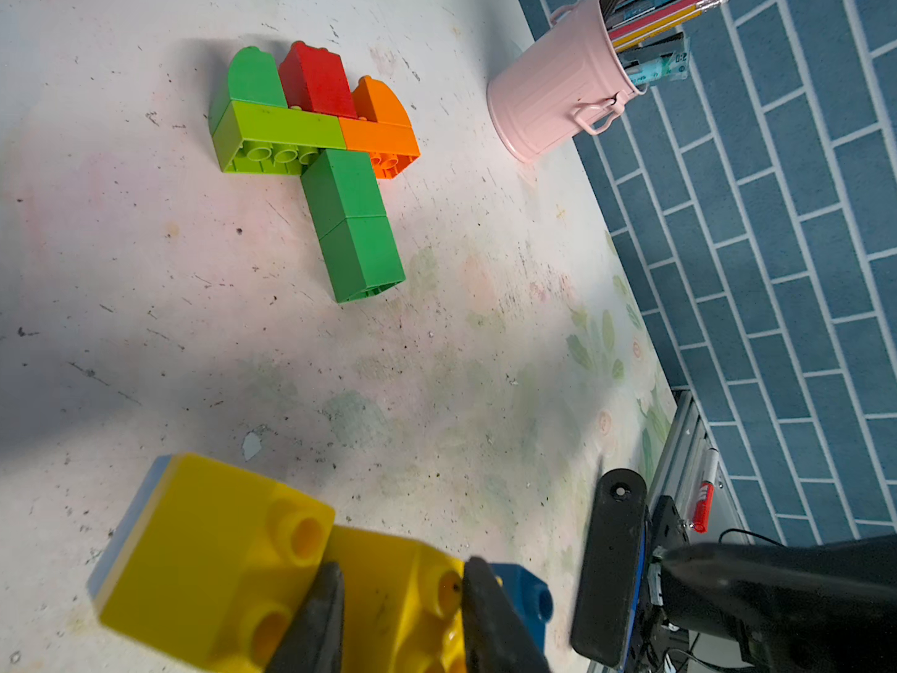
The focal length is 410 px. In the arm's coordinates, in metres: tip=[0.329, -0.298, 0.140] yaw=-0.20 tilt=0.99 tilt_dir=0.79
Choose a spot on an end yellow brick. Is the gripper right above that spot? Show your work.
End yellow brick: at (387, 612)
Where the gripper would land: (402, 566)
Gap right in the image: about -0.010 m
Gap up in the image: about -0.005 m
Image right, in the arm's axes = (cos(yaw), sin(yaw)) = (cos(-0.20), sin(-0.20)) = (0.980, -0.199)
Image up, in the arm's axes = (-sin(yaw), cos(yaw)) = (0.199, 0.980)
Move = gap right * image right + gap up * image up = -0.010 * (0.980, -0.199) + (-0.005) * (0.199, 0.980) = (-0.011, -0.003) m
Goal = tip + move = (0.329, -0.298) + (-0.011, -0.003) = (0.318, -0.301) m
Distance to move = sqrt((-0.011)^2 + (-0.003)^2) = 0.011 m
Lined up (within 0.02 m)? 0.011 < 0.02, so yes
